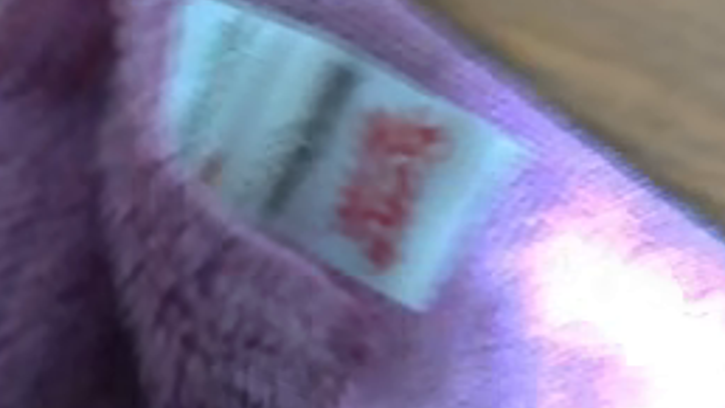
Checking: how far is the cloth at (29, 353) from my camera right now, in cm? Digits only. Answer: 9.1
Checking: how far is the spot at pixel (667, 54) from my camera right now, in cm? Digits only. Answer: 17.1
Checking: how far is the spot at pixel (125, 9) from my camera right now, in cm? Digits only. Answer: 9.4
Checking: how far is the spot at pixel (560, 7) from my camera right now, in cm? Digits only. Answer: 15.4
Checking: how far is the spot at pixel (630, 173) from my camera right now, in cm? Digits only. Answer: 16.5
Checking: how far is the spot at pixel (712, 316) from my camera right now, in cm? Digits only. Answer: 16.5
